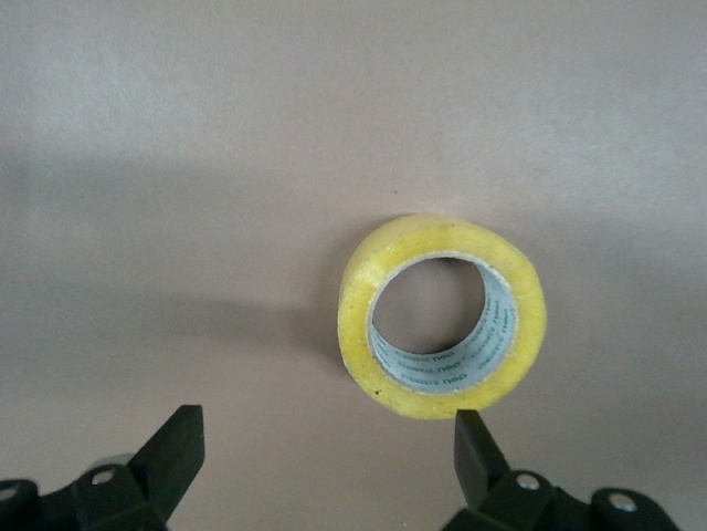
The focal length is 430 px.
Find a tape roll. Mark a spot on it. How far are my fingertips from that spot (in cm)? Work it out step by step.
Where the fingertips would meet: pixel (330, 432), depth ~ 16.4 cm
Tape roll: pixel (470, 375), depth ~ 23.7 cm
Ahead = object depth - fingertip depth = 23.7 - 16.4 = 7.3 cm
Right of the fingertips ~ 7.3 cm
Down from the fingertips ~ -0.4 cm
Distance = sqrt(ahead**2 + right**2 + down**2) = sqrt(7.3**2 + 7.3**2 + (-0.4)**2) = 10.3 cm
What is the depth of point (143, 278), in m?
0.261
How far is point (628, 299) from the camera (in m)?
0.269
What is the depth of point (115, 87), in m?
0.236
